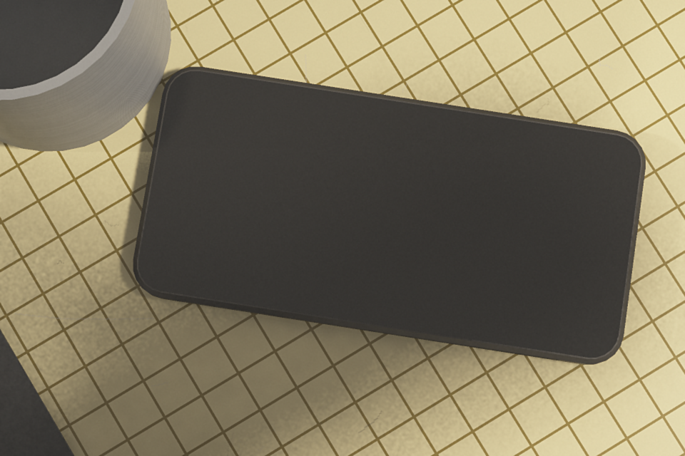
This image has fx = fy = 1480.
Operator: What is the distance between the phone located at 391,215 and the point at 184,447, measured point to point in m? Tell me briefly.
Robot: Around 0.099 m.
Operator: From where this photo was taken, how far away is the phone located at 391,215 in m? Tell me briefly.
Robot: Approximately 0.474 m.
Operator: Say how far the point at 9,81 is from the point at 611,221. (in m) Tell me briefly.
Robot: Best guess: 0.201 m.
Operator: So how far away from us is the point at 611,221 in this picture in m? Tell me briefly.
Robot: Roughly 0.474 m.
